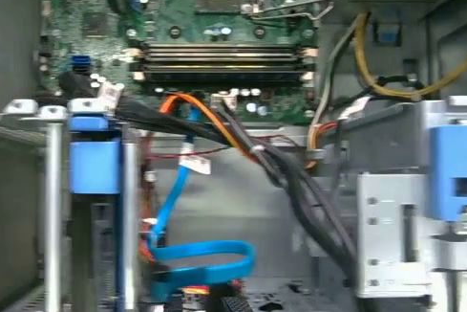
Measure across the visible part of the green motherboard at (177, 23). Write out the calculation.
Actual size ≈ 24.2 cm
Edge pixels: (43, 19), (315, 29)
Size in pixels = sqrt((315 - 43)^2 + (29 - 19)^2) = 272 px
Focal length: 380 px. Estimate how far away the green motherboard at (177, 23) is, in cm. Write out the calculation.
Depth = focal length * actual size / size in pixels = 380 * 24.2 / 272 = 33.8 cm
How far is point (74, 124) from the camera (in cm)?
18.7
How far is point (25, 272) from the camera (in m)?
0.30
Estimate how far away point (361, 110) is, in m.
0.26
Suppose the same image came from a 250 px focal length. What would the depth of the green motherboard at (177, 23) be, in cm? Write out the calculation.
Depth = focal length * actual size / size in pixels = 250 * 24.2 / 272 = 22.2 cm
